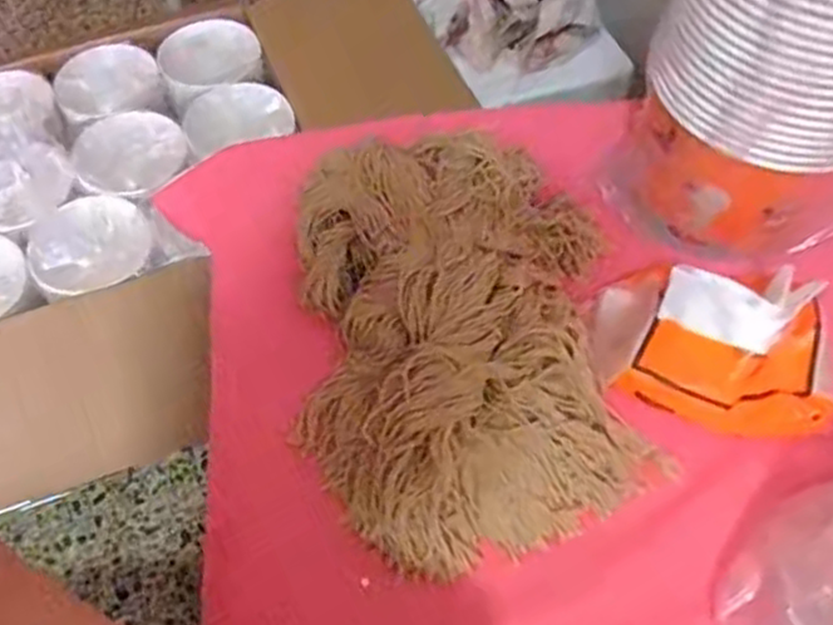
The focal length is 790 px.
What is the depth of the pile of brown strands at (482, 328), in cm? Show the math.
Endpoints: (451, 131), (451, 581)
Real size ≈ 32.7 cm
Size in the image = 581 - 131 = 450 px
Depth = focal length · real size / size in the image = 790 · 32.7 / 450 = 57.4 cm
